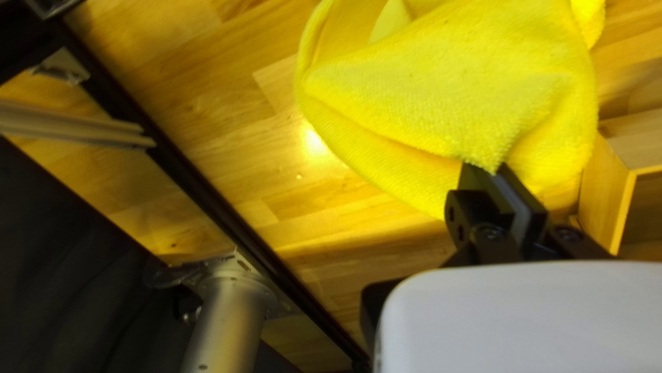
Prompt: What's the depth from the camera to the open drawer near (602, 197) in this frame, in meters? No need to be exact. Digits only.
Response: 0.34

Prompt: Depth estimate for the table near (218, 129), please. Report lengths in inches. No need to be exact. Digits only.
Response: 15

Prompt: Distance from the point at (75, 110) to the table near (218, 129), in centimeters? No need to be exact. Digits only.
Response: 15

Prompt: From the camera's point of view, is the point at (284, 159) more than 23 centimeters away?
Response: yes

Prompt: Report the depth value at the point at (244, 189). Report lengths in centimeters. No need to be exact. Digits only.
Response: 43

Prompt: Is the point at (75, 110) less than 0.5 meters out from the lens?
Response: yes

